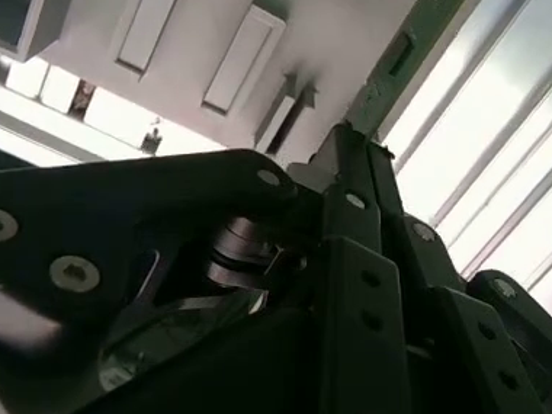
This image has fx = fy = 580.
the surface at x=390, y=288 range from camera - 9.5 cm
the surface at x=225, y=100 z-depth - 27.4 cm
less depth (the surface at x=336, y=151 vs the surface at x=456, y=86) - the surface at x=336, y=151
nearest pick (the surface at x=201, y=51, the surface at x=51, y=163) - the surface at x=201, y=51
